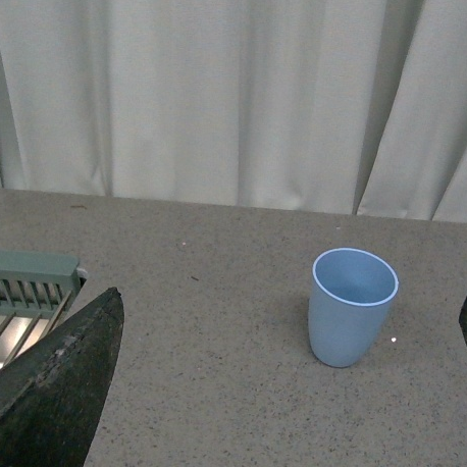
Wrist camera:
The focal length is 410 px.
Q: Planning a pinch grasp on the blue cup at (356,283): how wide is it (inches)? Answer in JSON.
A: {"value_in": 2.8}
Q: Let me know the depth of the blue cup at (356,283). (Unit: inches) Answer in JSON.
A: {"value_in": 16.4}
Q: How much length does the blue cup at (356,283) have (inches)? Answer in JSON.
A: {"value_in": 4.5}
